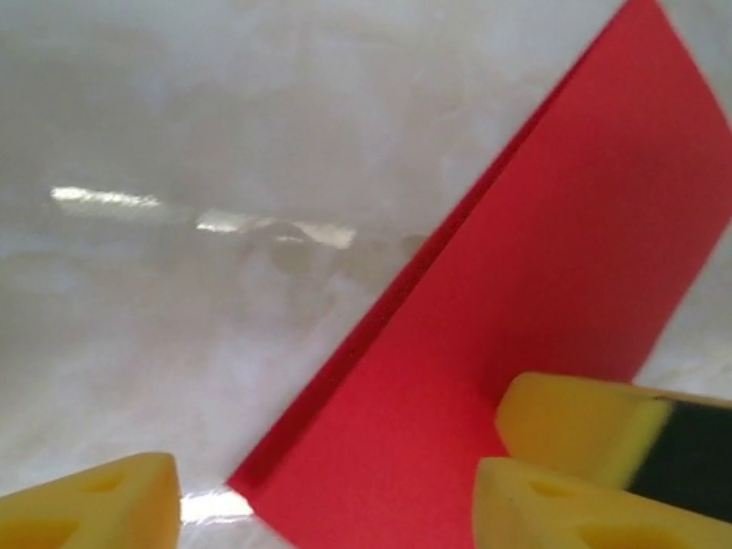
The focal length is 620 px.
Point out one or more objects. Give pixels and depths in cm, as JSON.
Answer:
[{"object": "paper", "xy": [536, 288], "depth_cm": 18.5}]

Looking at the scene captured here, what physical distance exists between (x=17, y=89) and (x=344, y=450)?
108 mm

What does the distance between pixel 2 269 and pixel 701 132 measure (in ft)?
0.730

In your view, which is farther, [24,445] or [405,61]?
[405,61]

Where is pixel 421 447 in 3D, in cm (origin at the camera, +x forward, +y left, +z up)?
(16.8, -1.5, -4.7)

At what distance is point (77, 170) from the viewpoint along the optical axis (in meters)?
0.109

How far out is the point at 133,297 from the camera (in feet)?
0.390

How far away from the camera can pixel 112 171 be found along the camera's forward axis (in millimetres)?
113

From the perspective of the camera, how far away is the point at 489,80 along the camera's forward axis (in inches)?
6.37

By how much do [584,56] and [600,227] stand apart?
5.2cm

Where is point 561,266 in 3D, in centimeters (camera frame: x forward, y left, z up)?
(18.9, -5.9, 0.2)

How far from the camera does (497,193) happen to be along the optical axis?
0.170 m

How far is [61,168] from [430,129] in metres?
0.087

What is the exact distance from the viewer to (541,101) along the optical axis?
0.174 metres

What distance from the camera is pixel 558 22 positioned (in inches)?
6.79

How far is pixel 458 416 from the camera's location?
0.573ft

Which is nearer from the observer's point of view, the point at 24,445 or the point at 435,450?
the point at 24,445

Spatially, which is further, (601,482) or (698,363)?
(698,363)
